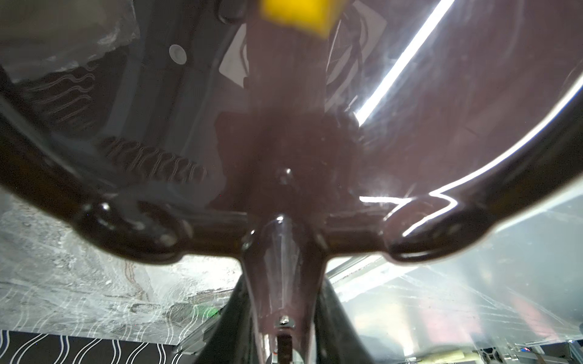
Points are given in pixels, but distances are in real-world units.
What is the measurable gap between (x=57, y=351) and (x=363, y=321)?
1.744ft

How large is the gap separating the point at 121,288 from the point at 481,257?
30.9 cm

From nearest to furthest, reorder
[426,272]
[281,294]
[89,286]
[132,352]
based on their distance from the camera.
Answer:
[281,294]
[426,272]
[89,286]
[132,352]

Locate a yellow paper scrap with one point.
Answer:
[294,12]

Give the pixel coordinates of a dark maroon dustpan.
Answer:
[425, 94]

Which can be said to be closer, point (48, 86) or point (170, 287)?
point (48, 86)

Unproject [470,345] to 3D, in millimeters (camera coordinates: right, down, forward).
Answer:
(328, 289, 364)

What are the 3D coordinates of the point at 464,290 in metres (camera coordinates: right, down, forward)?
(0.160, 0.099, 0.184)

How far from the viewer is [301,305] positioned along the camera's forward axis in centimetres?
6.9

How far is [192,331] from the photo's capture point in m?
0.32

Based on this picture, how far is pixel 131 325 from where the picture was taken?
0.957ft

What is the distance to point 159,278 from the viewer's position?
0.601ft

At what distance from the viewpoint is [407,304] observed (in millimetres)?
212

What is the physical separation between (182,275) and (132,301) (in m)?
0.10

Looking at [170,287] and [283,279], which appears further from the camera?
[170,287]

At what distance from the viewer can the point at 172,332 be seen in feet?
1.06

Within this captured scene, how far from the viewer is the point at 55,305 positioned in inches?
9.16

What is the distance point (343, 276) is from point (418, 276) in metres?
0.06

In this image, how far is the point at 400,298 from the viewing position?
199 millimetres
